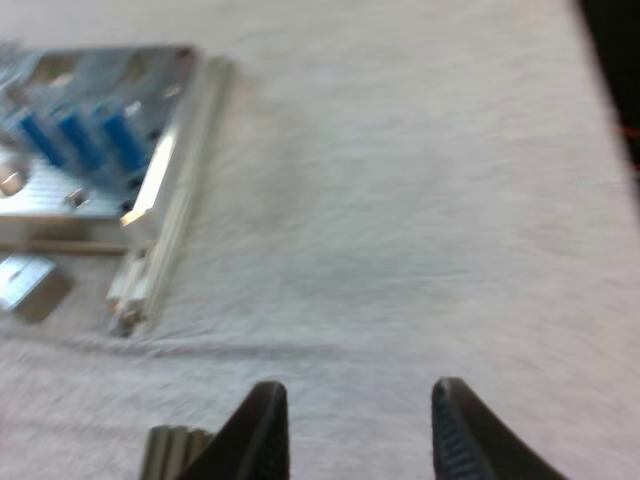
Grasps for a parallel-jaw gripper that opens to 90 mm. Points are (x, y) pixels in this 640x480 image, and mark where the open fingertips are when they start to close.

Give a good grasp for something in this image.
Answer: [[102, 154], [147, 137]]

